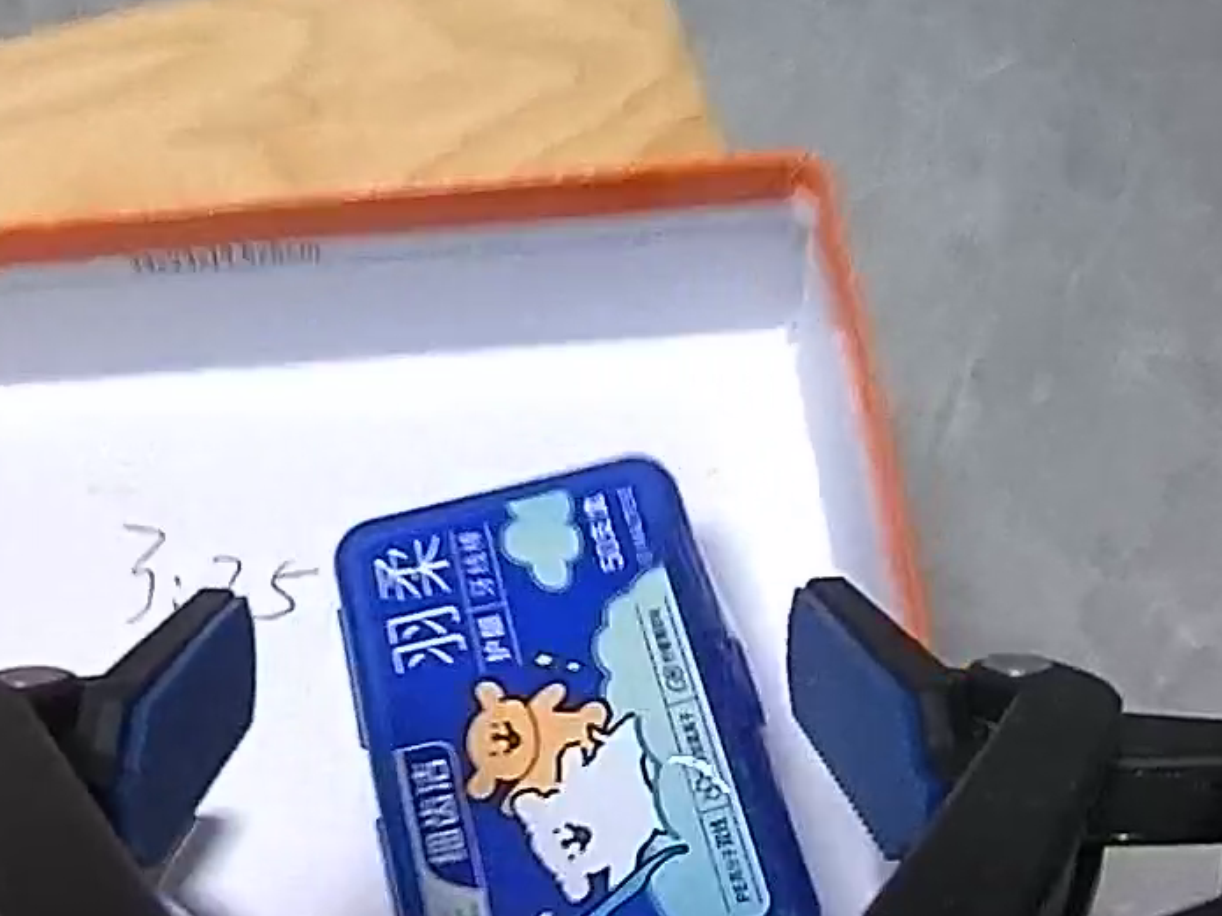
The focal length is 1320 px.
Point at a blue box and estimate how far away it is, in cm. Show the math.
Location: (554, 693)
Endpoints: (378, 792), (757, 697)
Size in the image = sqrt((757 - 378)^2 + (792 - 697)^2) = 391 px
True size ≈ 5.8 cm
Depth = focal length * true size / size in the image = 1320 * 5.8 / 391 = 19.6 cm
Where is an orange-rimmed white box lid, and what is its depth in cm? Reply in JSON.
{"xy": [85, 424], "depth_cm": 27.2}
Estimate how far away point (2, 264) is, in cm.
25.4
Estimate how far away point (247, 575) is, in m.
0.245
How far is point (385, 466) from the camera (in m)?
0.257
